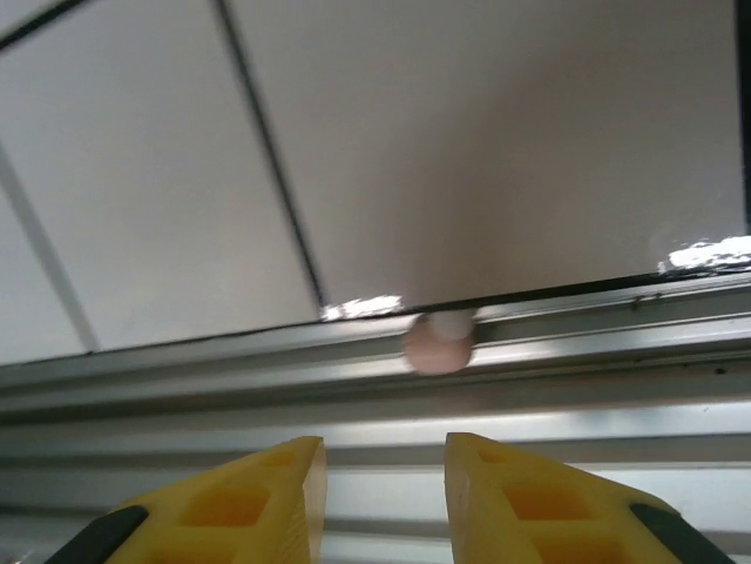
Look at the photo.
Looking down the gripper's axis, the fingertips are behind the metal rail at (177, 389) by 7.8 cm.
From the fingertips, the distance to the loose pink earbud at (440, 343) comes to 4.2 cm.
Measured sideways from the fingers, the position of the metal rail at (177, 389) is 8.1 cm to the left.
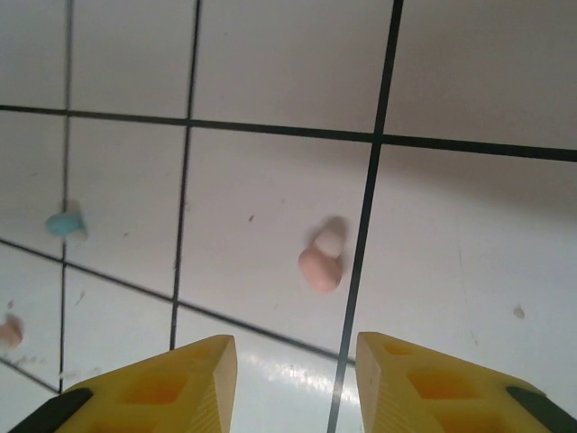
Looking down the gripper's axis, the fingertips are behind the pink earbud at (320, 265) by 5.9 cm.
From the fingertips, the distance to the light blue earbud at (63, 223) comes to 19.6 cm.
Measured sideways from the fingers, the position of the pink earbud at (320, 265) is 1.1 cm to the right.
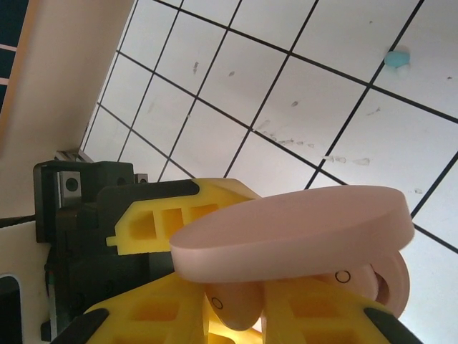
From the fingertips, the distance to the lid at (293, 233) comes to 4.5 cm.
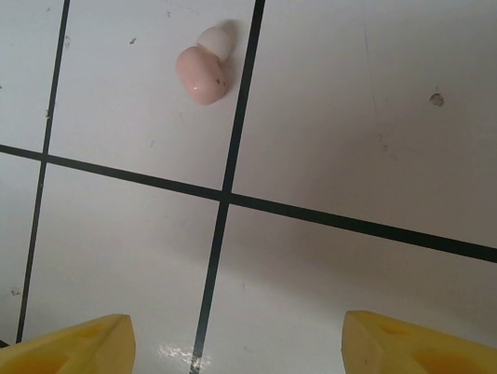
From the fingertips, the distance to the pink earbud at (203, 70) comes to 8.6 cm.
